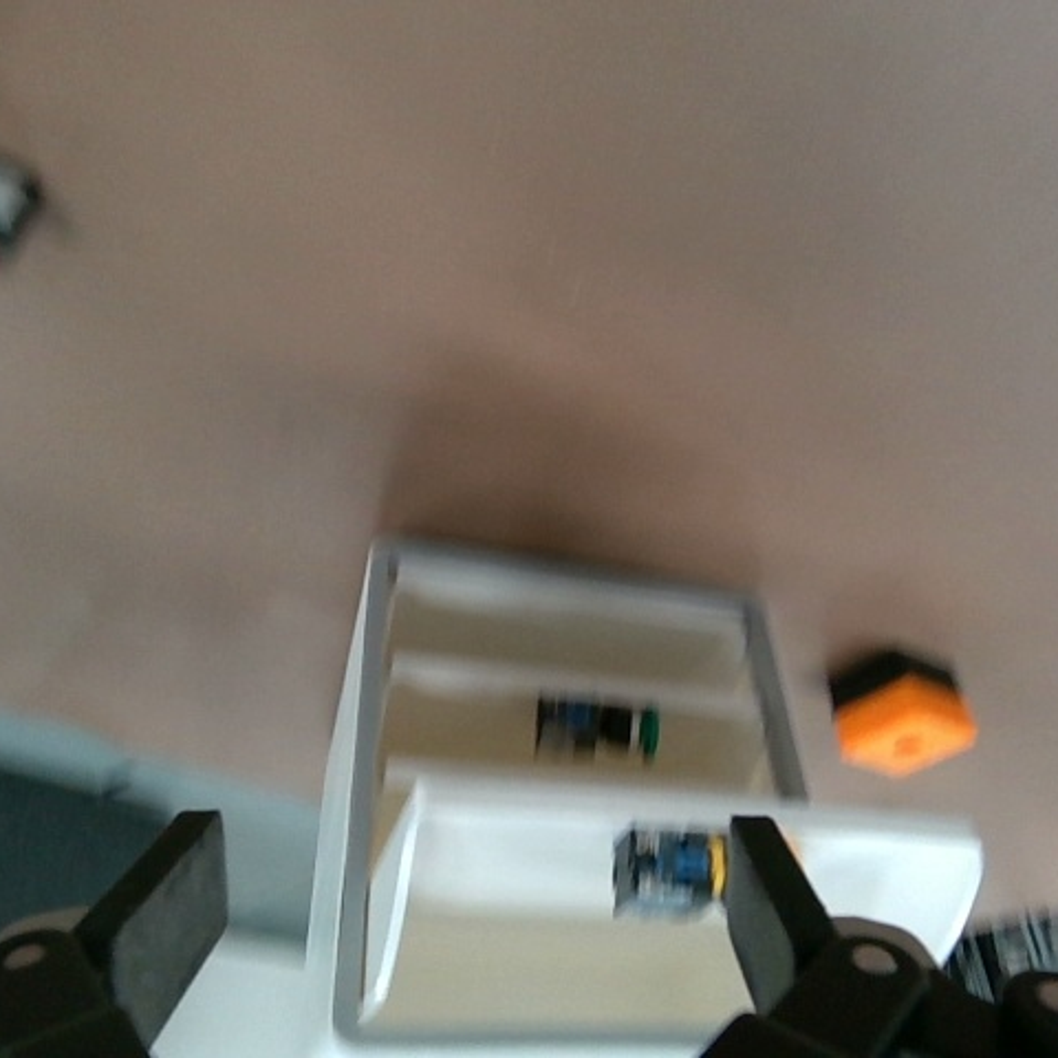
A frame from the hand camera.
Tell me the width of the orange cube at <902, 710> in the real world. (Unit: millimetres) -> 102
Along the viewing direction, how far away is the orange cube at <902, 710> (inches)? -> 25.8
